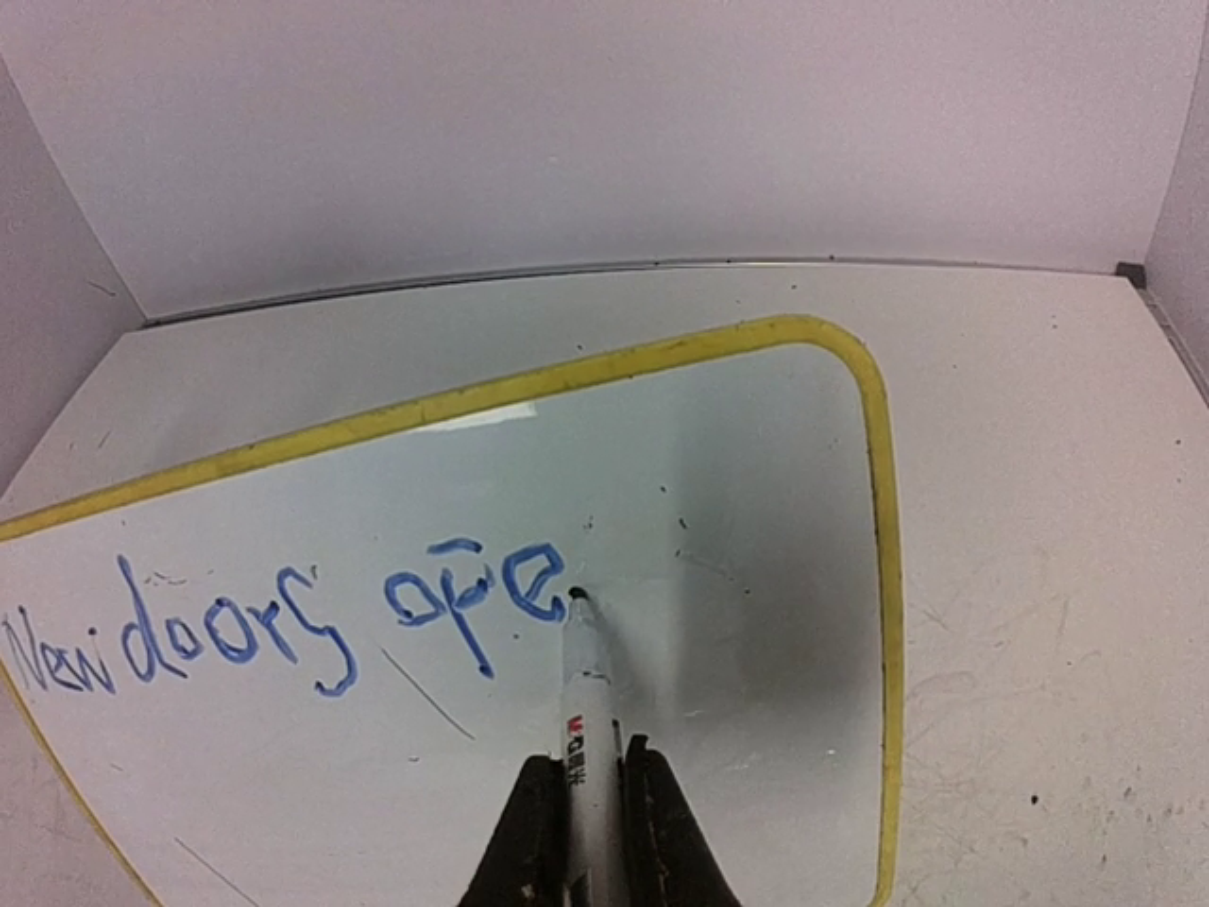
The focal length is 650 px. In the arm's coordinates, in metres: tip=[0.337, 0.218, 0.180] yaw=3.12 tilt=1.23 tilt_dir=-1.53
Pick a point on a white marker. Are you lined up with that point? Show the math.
White marker: at (590, 726)
Going straight down, the gripper lands at: (683, 893)
Gap right in the image ≈ -0.001 m
Gap up in the image ≈ 0.009 m
Image right, in the arm's axes = (cos(yaw), sin(yaw)) = (cos(3.12), sin(3.12)) = (-1.000, 0.022)
Image up, in the arm's axes = (-sin(yaw), cos(yaw)) = (-0.022, -1.000)
Move = gap right · image right + gap up · image up = -0.001 · (-1.000, 0.022) + 0.009 · (-0.022, -1.000) = (0.001, -0.009) m
Target = tip + move = (0.337, 0.218) + (0.001, -0.009) = (0.338, 0.209) m
Length of the move = √(0.001² + (-0.009)²) = 0.009 m
Lined up (within 0.02 m)? 0.009 < 0.02, so yes
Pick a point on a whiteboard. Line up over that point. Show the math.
Whiteboard: at (284, 669)
Going straight down, the gripper lands at: (683, 893)
Gap right in the image ≈ -0.091 m
Gap up in the image ≈ 0.039 m
Image right, in the arm's axes = (cos(yaw), sin(yaw)) = (cos(3.12), sin(3.12)) = (-1.000, 0.022)
Image up, in the arm's axes = (-sin(yaw), cos(yaw)) = (-0.022, -1.000)
Move = gap right · image right + gap up · image up = -0.091 · (-1.000, 0.022) + 0.039 · (-0.022, -1.000) = (0.090, -0.041) m
Target = tip + move = (0.337, 0.218) + (0.090, -0.041) = (0.427, 0.177) m
Length of the move = √(0.090² + (-0.041)²) = 0.099 m
Lined up to begin with (within 0.02 m)? 0.099 ≥ 0.02, so no
